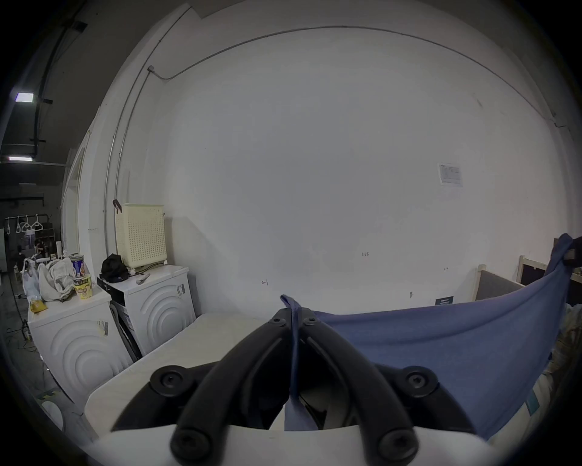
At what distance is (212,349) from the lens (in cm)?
71.0

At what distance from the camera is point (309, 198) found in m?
1.027

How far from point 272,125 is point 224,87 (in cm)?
74.1

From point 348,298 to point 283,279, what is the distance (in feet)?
1.415

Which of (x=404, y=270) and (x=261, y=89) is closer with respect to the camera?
(x=404, y=270)

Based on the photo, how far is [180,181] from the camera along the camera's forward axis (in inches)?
49.52

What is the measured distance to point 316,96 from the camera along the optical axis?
960mm

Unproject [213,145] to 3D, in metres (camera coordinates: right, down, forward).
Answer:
(-0.615, -0.694, 1.161)

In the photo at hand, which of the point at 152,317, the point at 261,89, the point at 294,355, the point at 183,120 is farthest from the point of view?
the point at 183,120

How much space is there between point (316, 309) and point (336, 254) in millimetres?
384

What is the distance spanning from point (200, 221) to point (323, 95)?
1.302m

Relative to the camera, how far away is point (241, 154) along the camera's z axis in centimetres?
111.1

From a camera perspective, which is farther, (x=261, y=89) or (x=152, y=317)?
(x=261, y=89)

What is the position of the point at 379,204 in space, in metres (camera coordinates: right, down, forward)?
(0.523, -0.174, 0.934)

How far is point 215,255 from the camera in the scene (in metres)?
1.209

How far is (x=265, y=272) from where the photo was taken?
1.119m

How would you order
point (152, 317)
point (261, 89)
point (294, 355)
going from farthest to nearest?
point (261, 89) → point (152, 317) → point (294, 355)

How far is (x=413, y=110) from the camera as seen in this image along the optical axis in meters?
0.809

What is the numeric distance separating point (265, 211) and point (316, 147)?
0.517m

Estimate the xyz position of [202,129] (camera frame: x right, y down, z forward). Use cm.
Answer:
(-76.0, -88.8, 117.9)

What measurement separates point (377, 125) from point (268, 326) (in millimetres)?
1242

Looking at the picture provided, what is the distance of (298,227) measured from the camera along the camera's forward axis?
1.052m

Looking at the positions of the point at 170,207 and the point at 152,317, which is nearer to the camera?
the point at 152,317
